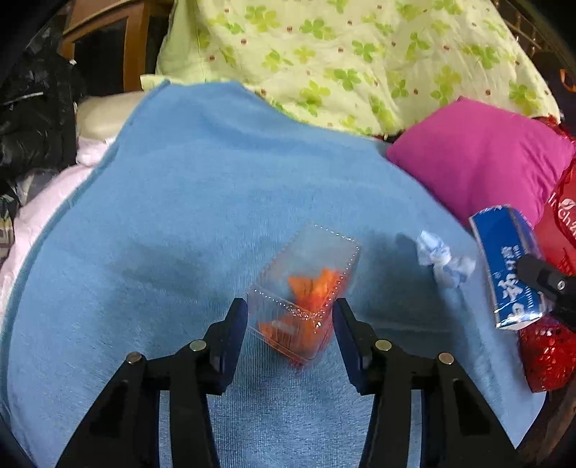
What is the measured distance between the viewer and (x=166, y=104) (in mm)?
321

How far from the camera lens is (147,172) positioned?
0.825ft

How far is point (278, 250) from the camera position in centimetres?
20.2

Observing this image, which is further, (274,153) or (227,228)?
(274,153)

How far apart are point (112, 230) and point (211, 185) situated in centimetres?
12.8

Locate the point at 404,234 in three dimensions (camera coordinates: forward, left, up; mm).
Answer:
(247, -145, 16)

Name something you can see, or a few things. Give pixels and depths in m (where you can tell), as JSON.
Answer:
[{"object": "clear plastic clamshell box", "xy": [306, 292]}, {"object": "crumpled white tissue", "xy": [445, 259], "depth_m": 0.192}, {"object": "magenta pillow", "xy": [475, 158]}, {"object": "clover-print quilt", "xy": [342, 54]}, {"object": "red mesh basket", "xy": [547, 356]}, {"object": "blue blanket", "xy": [173, 202], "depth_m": 0.219}]

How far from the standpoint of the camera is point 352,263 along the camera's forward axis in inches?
4.89

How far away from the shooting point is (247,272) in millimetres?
180

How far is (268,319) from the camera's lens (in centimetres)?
11.5

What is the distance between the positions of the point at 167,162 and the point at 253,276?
8.96 inches

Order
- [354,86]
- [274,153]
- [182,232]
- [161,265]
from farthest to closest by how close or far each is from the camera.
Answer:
[354,86] > [274,153] > [182,232] > [161,265]

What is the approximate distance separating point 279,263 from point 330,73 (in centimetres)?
76.2

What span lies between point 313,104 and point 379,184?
1.392 feet

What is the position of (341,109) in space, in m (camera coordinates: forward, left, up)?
(0.588, -0.171, 0.435)

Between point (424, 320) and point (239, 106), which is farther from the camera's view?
point (239, 106)

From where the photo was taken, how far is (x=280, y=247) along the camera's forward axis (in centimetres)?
20.4

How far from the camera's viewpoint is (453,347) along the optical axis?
0.497 feet
